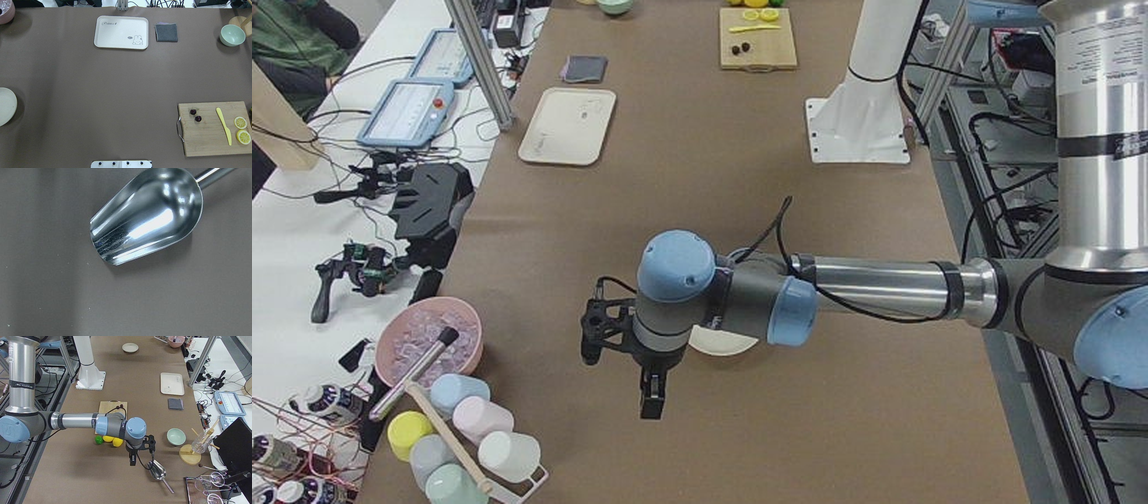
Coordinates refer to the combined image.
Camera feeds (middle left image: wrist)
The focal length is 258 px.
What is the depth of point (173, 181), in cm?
32.6
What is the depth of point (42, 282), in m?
0.37
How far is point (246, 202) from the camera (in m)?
0.36
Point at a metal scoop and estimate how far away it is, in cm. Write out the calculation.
Pixel: (147, 212)
Opposite edges: (143, 171), (195, 226)
Span in the image = sqrt((195 - 143)**2 + (226 - 171)**2) = 76 px
Real span ~ 9.5 cm
Depth = focal length * real span / span in the image = 258 * 9.5 / 76 = 32.2 cm
